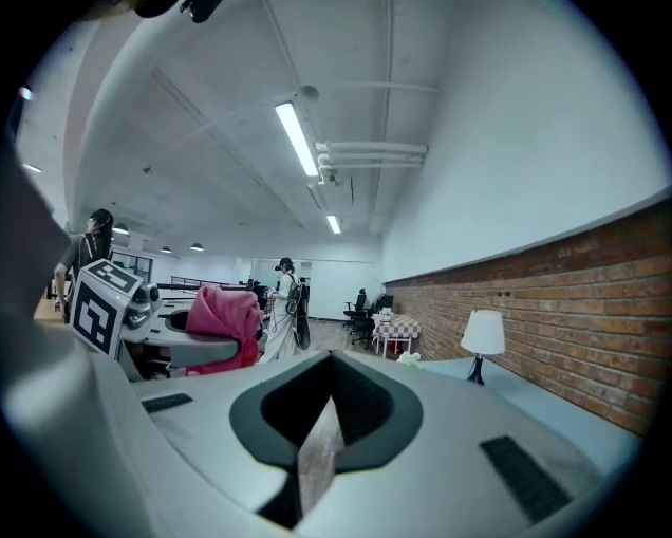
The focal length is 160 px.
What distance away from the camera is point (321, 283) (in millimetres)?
5123

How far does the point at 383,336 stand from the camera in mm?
1986

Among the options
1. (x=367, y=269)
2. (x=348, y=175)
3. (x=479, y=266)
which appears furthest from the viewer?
(x=367, y=269)

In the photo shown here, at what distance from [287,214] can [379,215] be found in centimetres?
254.1

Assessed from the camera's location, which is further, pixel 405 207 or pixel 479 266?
pixel 405 207

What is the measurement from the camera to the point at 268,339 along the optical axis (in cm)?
188.1

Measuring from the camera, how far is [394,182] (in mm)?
2504

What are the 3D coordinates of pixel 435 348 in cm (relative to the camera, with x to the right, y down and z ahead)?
(108.7, 86.4, 146.6)

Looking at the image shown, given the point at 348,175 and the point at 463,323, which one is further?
the point at 348,175

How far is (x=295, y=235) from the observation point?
532.9 centimetres

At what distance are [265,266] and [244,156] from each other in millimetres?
3798

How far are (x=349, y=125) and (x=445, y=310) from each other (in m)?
2.45

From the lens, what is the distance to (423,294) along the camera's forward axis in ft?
6.56

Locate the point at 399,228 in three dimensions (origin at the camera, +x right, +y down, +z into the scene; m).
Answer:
(1.185, -0.743, 2.784)

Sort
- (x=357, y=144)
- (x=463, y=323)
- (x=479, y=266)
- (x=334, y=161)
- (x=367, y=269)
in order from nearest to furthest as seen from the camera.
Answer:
1. (x=479, y=266)
2. (x=463, y=323)
3. (x=357, y=144)
4. (x=334, y=161)
5. (x=367, y=269)

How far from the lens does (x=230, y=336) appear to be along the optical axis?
0.16 meters

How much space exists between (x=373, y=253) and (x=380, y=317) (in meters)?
3.02

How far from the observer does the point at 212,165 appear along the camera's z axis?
2187mm

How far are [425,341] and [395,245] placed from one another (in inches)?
76.76

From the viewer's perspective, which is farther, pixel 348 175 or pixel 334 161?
pixel 348 175

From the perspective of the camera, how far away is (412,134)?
1498 mm

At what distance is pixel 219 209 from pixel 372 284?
17.025 feet

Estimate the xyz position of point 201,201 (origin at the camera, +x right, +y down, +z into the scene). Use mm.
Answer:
(-3646, -1832, 3329)
